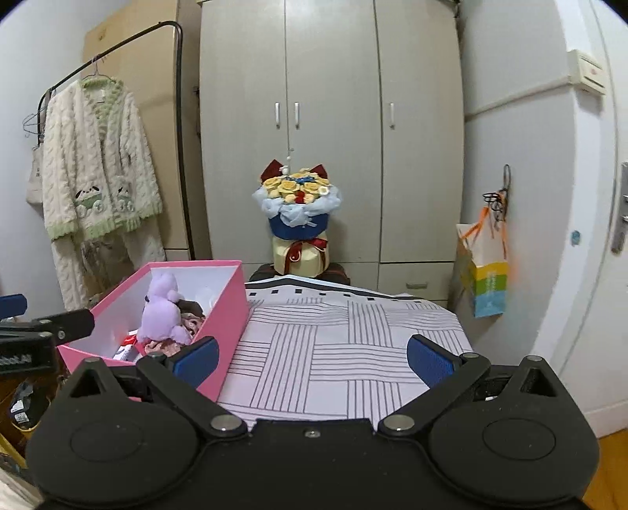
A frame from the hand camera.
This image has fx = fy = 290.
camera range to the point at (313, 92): 95 centimetres
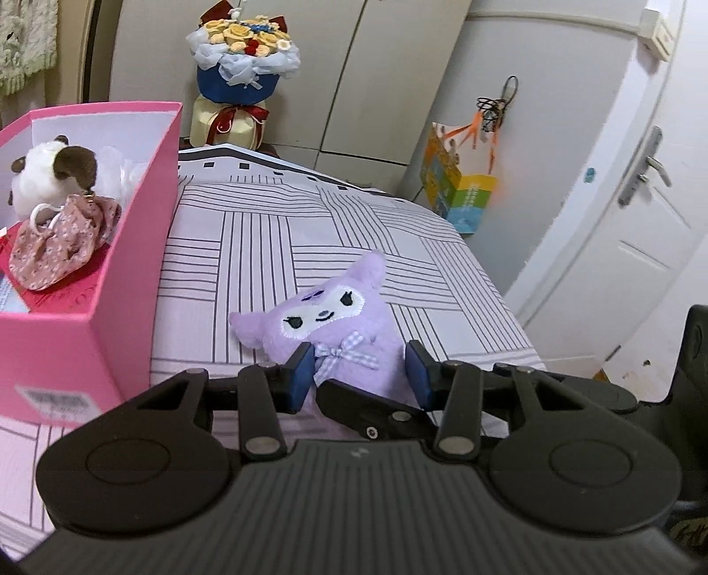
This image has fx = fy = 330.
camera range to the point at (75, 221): 16 centimetres
